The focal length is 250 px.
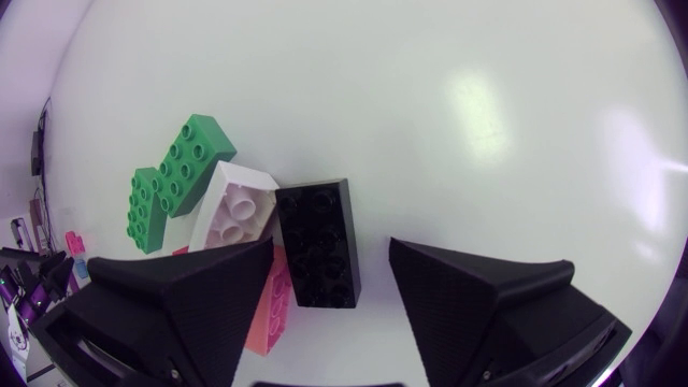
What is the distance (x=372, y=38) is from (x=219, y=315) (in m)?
0.140

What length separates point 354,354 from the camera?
0.438ft

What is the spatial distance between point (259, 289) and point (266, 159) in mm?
69

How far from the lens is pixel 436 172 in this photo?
0.365ft

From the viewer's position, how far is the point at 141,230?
141 mm

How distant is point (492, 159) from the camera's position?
10.3 centimetres

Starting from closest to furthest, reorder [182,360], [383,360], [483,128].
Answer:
[182,360] → [483,128] → [383,360]

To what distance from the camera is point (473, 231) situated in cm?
10.9

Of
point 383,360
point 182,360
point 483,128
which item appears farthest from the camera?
point 383,360

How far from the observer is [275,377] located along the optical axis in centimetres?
15.5

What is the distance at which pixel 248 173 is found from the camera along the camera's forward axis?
117 mm

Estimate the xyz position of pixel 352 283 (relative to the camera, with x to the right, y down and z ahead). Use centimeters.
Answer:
(0.8, 4.8, 10.8)

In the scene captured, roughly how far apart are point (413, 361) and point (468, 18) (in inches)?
8.30

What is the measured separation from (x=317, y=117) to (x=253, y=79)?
0.048m

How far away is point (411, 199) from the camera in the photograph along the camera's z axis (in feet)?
0.379

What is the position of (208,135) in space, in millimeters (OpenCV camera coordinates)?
(-70, -25, 120)

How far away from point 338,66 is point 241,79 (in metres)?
0.060

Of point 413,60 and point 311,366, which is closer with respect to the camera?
point 413,60

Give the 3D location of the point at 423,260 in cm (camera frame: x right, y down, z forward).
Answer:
(3.3, 3.0, 8.5)

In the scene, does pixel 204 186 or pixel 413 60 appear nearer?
pixel 413 60

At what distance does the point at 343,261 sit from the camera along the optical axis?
0.108 metres

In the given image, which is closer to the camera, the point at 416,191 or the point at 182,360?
the point at 182,360

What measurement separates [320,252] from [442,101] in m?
0.092
